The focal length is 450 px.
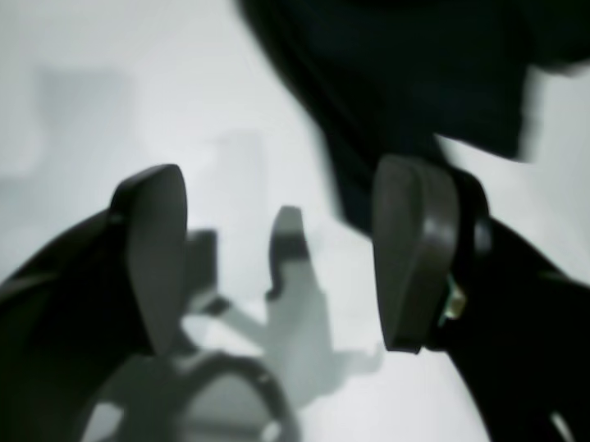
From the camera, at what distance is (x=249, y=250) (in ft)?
0.717

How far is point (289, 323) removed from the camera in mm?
222

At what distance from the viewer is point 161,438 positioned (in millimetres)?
212

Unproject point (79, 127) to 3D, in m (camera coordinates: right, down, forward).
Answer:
(-0.099, -0.043, 0.204)

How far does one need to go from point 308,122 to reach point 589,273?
0.182m

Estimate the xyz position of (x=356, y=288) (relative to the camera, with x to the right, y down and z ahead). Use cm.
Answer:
(3.1, 3.4, 22.7)

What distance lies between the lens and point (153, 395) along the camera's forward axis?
21.2cm

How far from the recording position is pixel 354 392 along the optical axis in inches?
8.96

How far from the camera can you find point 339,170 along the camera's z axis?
22.5 cm

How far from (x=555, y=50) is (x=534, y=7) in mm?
27

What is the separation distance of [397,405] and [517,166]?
145 mm

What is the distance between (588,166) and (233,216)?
0.665 feet

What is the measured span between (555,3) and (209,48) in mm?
197

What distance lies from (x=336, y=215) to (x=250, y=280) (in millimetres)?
54

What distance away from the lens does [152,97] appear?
8.25 inches

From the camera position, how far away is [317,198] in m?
0.223

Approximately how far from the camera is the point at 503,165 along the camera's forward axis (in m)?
0.247

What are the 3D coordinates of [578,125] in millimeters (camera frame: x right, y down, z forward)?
(161, -54, 256)
